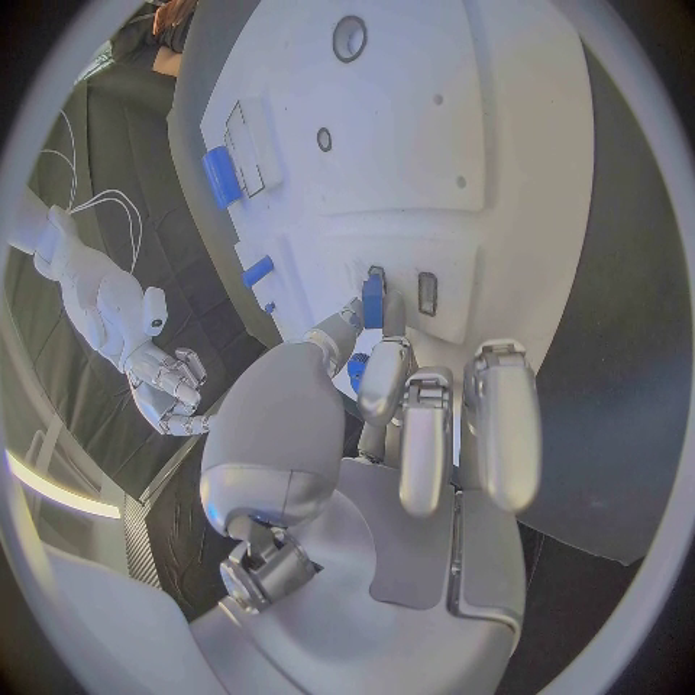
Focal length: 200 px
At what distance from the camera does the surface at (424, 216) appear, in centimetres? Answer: about 9.4 cm
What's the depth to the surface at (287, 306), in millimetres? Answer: about 251 mm
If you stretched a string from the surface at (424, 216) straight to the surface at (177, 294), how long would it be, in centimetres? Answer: about 117.1 cm
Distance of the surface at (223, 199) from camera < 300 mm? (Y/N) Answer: Y
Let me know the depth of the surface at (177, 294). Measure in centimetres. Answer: about 76.5 cm
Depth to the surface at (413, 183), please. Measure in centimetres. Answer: about 8.1 cm
